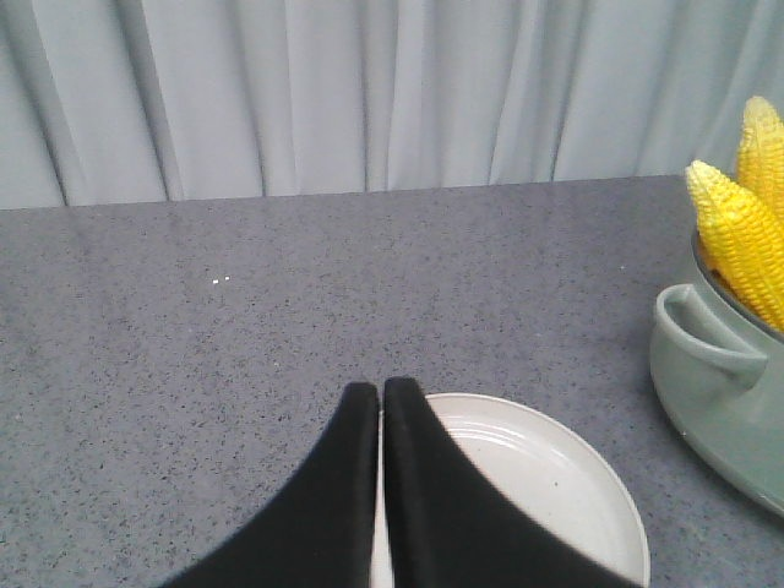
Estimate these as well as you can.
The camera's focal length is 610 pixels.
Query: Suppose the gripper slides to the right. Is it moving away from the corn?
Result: no
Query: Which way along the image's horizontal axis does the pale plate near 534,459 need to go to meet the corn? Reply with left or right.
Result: right
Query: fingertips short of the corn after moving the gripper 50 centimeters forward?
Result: no
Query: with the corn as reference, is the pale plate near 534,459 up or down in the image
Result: down
